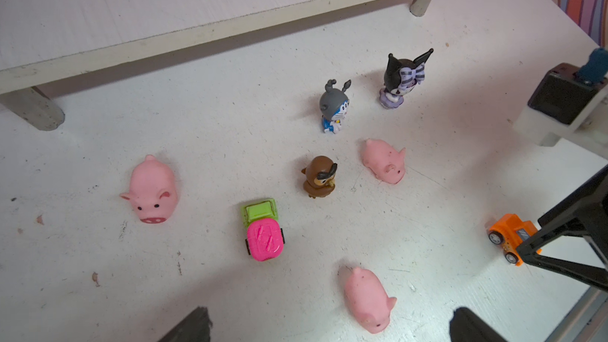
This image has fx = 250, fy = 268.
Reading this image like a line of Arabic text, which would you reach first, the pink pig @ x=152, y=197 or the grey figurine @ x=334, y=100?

the grey figurine

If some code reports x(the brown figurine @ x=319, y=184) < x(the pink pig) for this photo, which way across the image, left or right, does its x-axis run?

left

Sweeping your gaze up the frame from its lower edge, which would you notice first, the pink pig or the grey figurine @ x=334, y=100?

the pink pig

